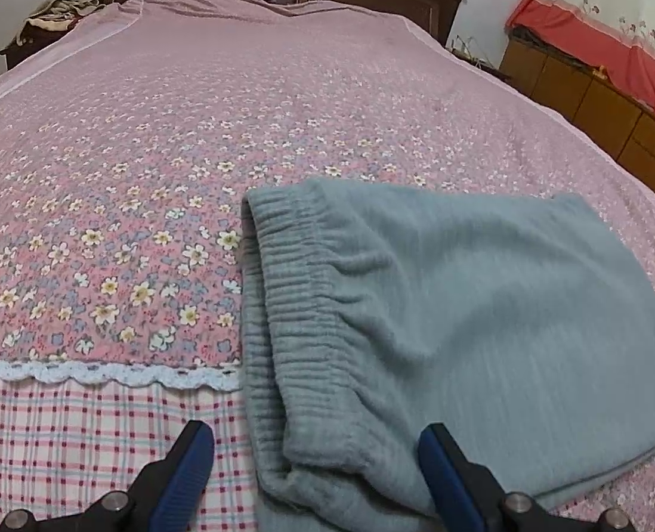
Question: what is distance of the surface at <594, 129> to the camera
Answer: 1.71 m.

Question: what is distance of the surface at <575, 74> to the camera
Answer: 1.78 m.

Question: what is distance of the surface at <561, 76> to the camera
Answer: 1.90 m.

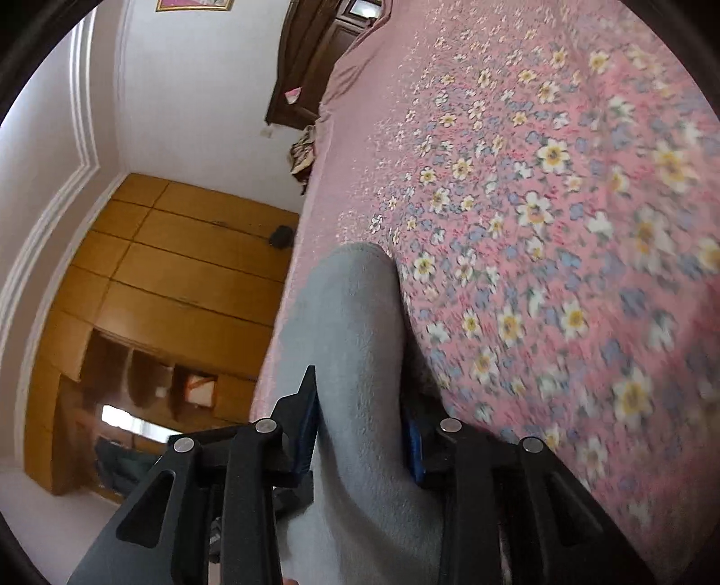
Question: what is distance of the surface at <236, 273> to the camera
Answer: 2.50 m.

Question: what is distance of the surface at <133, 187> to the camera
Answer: 2.27 m.

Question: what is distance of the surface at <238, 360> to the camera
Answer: 2.27 m.

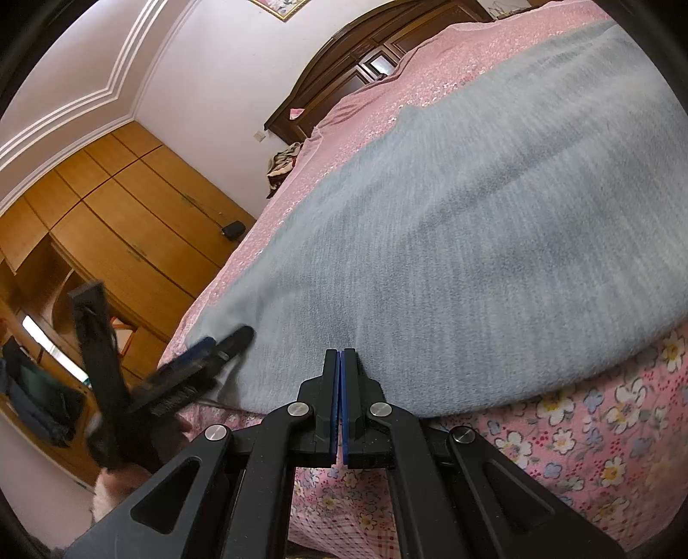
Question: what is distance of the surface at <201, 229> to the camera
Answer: 2.56 m.

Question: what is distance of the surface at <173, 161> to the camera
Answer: 2.53 m.

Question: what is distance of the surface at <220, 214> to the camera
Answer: 2.82 m.

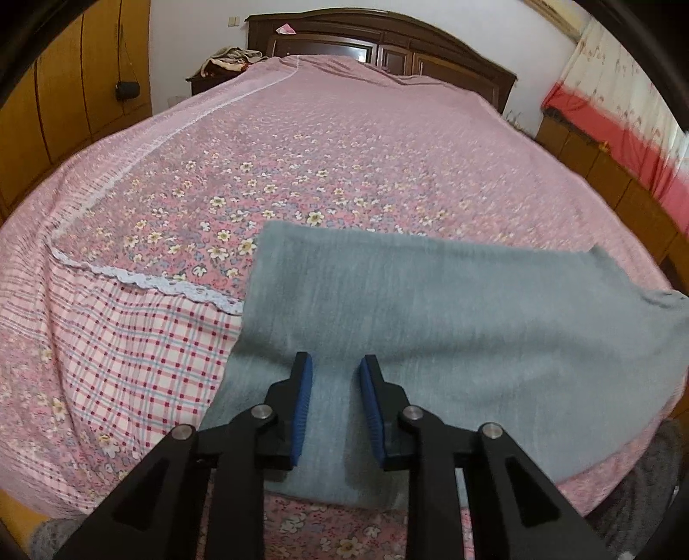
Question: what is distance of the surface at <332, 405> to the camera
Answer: 0.11 m.

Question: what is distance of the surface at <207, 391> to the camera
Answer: 0.11 m.

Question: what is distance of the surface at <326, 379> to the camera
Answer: 0.12 m.

